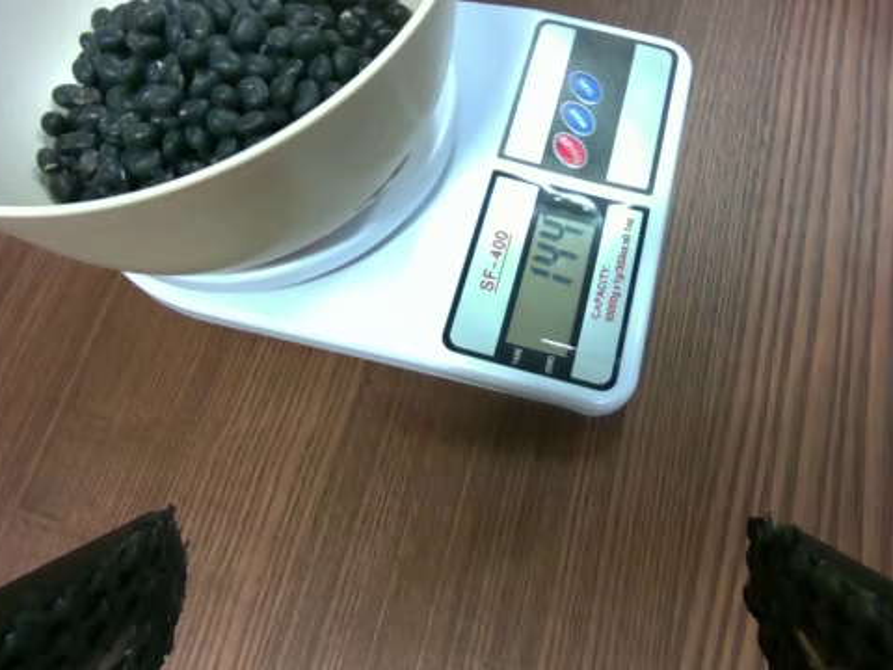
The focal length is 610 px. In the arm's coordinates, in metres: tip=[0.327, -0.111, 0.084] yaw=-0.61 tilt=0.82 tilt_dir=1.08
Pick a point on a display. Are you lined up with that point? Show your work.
Display: at (562, 233)
Where the gripper would land if it went straight down: (517, 556)
Error right in the image ≈ 0.017 m
Error up in the image ≈ 0.102 m
Image right, in the arm's axes = (cos(yaw), sin(yaw)) = (cos(-0.61), sin(-0.61)) = (0.820, -0.573)
Image up, in the arm's axes = (-sin(yaw), cos(yaw)) = (0.573, 0.820)
Move = error right * image right + error up * image up = 0.017 * (0.820, -0.573) + 0.102 * (0.573, 0.820) = (0.072, 0.074) m
Goal = tip + move = (0.327, -0.111) + (0.072, 0.074) = (0.399, -0.037) m
Distance to move = sqrt(0.072^2 + 0.074^2) = 0.103 m
Lined up (within 0.02 m)? 0.103 >= 0.02, so no
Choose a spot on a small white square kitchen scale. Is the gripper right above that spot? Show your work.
Small white square kitchen scale: at (480, 281)
Where the gripper would land if it went straight down: (517, 556)
Error right in the image ≈ -0.010 m
Error up in the image ≈ 0.084 m
Image right, in the arm's axes = (cos(yaw), sin(yaw)) = (cos(-0.61), sin(-0.61)) = (0.820, -0.573)
Image up, in the arm's axes = (-sin(yaw), cos(yaw)) = (0.573, 0.820)
Move = error right * image right + error up * image up = -0.010 * (0.820, -0.573) + 0.084 * (0.573, 0.820) = (0.040, 0.075) m
Goal = tip + move = (0.327, -0.111) + (0.040, 0.075) = (0.367, -0.036) m
Distance to move = sqrt(0.040^2 + 0.075^2) = 0.085 m
Lined up (within 0.02 m)? 0.085 >= 0.02, so no
